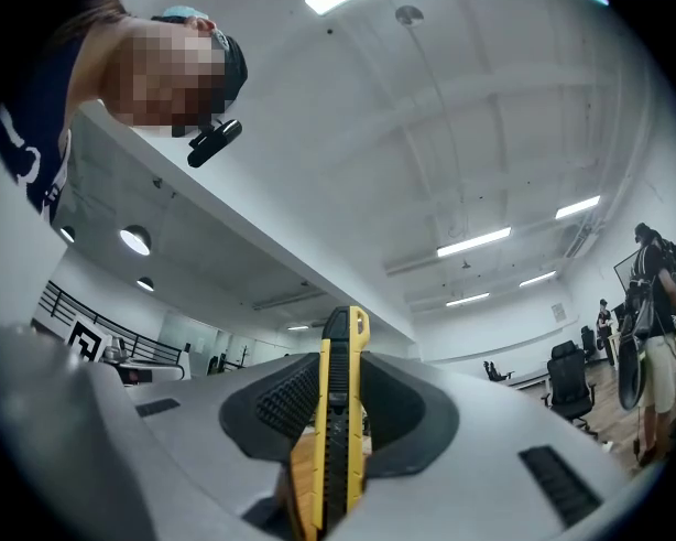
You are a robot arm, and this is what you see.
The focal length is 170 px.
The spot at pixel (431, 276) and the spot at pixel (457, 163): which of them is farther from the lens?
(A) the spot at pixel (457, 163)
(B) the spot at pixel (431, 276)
B

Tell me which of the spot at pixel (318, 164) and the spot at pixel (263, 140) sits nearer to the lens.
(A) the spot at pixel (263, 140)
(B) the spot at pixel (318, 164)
A

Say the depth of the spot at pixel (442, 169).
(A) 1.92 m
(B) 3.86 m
A

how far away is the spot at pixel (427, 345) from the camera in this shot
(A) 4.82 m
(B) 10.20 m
A

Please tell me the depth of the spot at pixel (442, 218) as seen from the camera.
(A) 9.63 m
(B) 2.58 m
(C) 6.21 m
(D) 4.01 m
B

